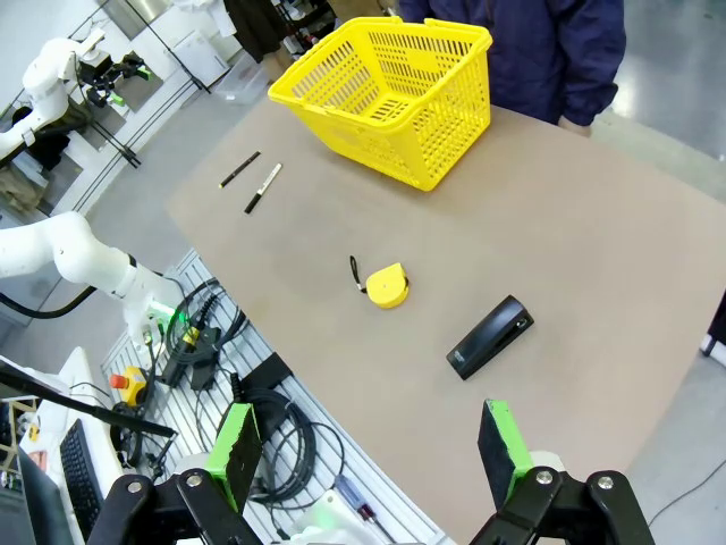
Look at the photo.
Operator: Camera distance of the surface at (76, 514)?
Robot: approx. 0.75m
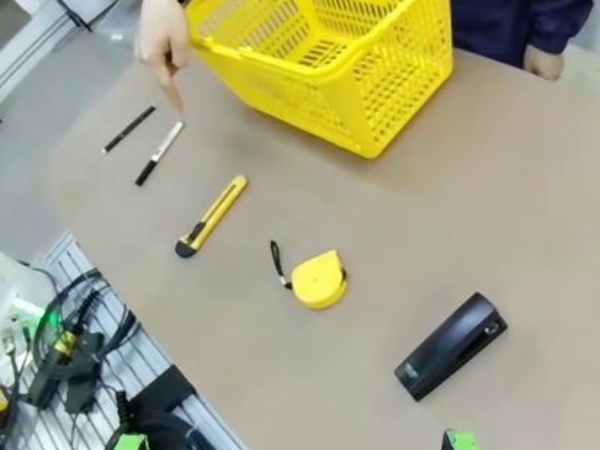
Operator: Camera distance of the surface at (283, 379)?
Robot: approx. 0.56m
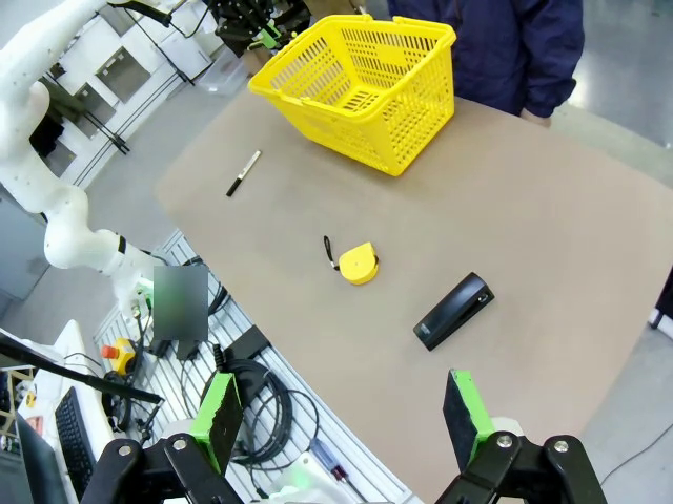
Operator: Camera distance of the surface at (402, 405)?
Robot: approx. 0.48m
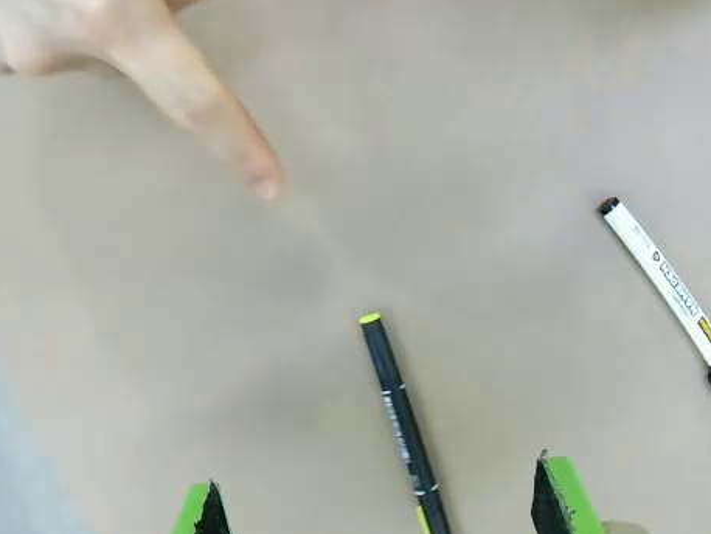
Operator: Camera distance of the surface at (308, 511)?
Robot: approx. 0.27m
